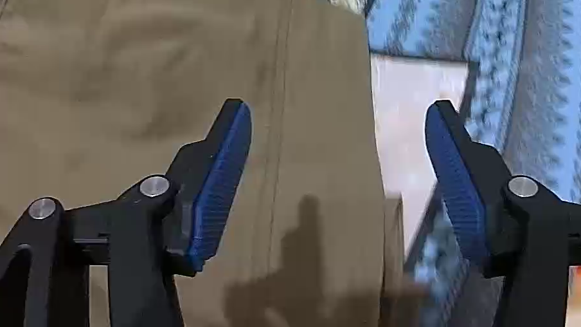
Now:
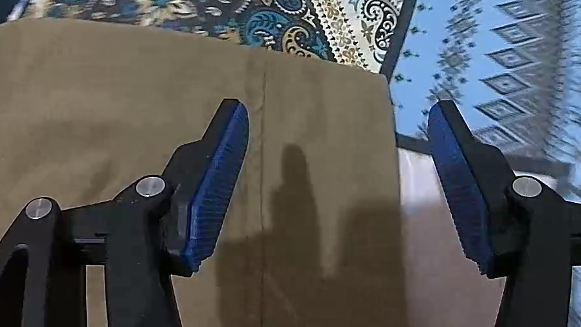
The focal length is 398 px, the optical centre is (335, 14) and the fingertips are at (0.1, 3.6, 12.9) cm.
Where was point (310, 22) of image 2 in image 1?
out of view
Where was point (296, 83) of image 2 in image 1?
[309, 11]
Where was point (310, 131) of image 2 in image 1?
[315, 41]
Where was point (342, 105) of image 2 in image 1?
[336, 26]
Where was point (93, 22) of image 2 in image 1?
out of view
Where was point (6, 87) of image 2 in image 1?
[99, 10]
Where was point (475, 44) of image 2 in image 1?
[422, 0]
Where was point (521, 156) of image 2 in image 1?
[447, 58]
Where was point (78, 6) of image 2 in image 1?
out of view
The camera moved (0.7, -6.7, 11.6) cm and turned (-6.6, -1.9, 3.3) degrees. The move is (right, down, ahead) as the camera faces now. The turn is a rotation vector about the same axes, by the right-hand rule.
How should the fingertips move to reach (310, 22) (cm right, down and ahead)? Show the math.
Match in image 1: out of view, so can't triangulate
Estimated depth ≈ 20.9 cm
Right of the camera = (x - centre x) × depth / focal length = (310 - 335) × 20.9 / 398 = -1.3 cm
Down from the camera = (y - centre y) × depth / focal length = (22 - 14) × 20.9 / 398 = 0.4 cm
Offset = (right, down, depth) - fingertips = (-1.3, 0.4, 20.9) - (0.1, 3.6, 12.9) = (-1.4, -3.2, 8.0) cm
If I closed now, would that point be between the fingertips? no
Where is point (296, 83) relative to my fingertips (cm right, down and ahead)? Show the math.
Match in image 1: (309, 11)
Lens distortion: small
Corrected for the turn = (309, 11) rotated by (6.6, 1.9, -3.3) degrees = (321, -34)
Parallax in y = -34 - 83 = -117 px
Pixels from centre = -34 - 14 = -48 px
Depth = (focal length × move down - pixels from centre × move ahead) / parallax = (398 × (-6.7) - (-48) × 11.6) / (-117) = (-2666.6 - (-556.8)) / (-117) = -2109.8 / (-117) = 18.0 cm
Right of the camera = (x - centre x) × depth / focal length = (296 - 335) × 18.0 / 398 = -1.8 cm
Down from the camera = (y - centre y) × depth / focal length = (83 - 14) × 18.0 / 398 = 3.1 cm
Offset = (right, down, depth) - fingertips = (-1.8, 3.1, 18.0) - (0.1, 3.6, 12.9) = (-1.9, -0.5, 5.1) cm
If I closed now, would that point be between the fingertips? no
